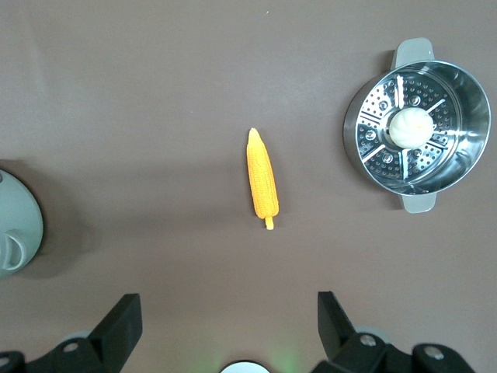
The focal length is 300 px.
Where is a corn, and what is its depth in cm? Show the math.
Position in the image: (263, 182)
Edges: (252, 128), (270, 229)
Size in pixels = √((270 − 252)² + (229 − 128)²) = 103 px
True size ≈ 20.8 cm
Depth = focal length × true size / size in pixels = 300 × 20.8 / 103 = 60.6 cm
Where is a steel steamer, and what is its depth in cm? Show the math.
Position in the image: (419, 128)
Edges: (367, 83), (470, 169)
Size in pixels = √((470 − 367)² + (169 − 83)²) = 134 px
True size ≈ 25.3 cm
Depth = focal length × true size / size in pixels = 300 × 25.3 / 134 = 56.6 cm
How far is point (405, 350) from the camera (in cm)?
70.4
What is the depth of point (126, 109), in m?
0.60
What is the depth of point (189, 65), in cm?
58.2
